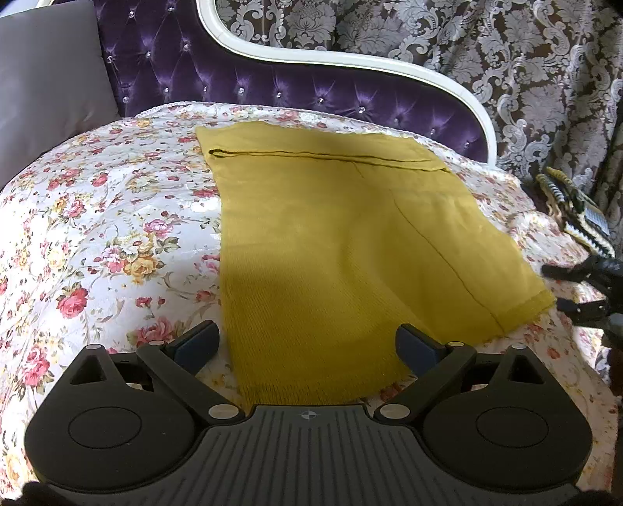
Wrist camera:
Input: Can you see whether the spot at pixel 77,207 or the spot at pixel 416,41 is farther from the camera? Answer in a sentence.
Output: The spot at pixel 416,41 is more distant.
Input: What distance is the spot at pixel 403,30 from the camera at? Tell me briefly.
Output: Looks like 49.5 centimeters.
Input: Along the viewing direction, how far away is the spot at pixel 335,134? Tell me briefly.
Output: Close to 49.8 centimeters.
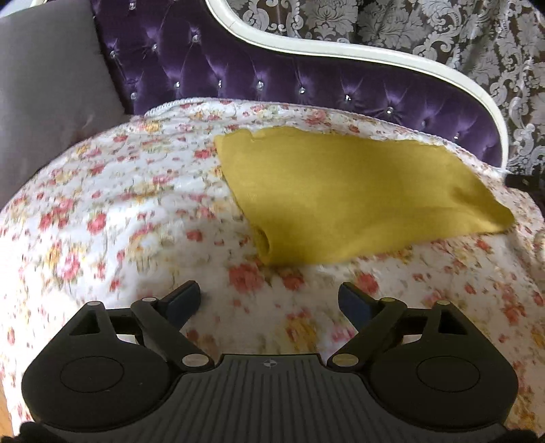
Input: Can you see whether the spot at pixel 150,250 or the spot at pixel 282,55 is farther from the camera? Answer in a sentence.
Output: The spot at pixel 282,55 is more distant.
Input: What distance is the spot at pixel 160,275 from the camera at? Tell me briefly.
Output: Looks like 16.0 centimeters.
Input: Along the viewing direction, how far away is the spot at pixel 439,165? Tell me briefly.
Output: Close to 34.7 centimeters.
